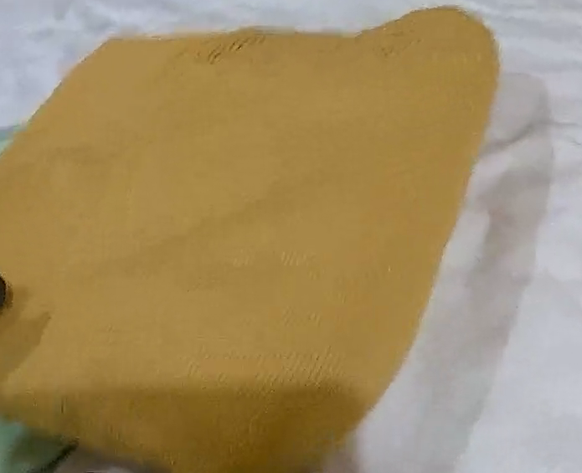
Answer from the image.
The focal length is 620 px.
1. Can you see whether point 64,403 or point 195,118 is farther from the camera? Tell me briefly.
I'd go with point 195,118.
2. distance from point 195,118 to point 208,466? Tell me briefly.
~146 millimeters
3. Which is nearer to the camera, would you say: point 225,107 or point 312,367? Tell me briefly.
It's point 312,367.
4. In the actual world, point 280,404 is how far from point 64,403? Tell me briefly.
My estimate is 62 millimeters.
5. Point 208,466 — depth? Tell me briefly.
141 millimeters from the camera.
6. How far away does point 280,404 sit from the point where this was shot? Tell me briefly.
145 millimeters.
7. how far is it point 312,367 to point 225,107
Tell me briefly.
~130 millimeters
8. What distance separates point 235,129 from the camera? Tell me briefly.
About 231 millimeters from the camera.
